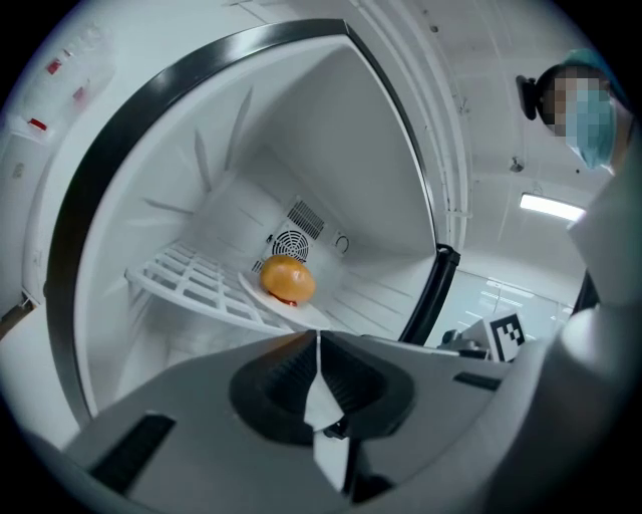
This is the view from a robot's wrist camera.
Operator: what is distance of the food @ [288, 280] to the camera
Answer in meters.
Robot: 0.197 m
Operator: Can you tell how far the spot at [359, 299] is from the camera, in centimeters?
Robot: 34.7 cm
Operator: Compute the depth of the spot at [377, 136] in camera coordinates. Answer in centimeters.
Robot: 14.0 cm
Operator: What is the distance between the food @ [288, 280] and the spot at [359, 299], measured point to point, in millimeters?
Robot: 215 mm
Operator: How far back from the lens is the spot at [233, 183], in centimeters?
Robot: 21.7 cm
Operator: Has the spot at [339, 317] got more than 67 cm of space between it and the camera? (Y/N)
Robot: N
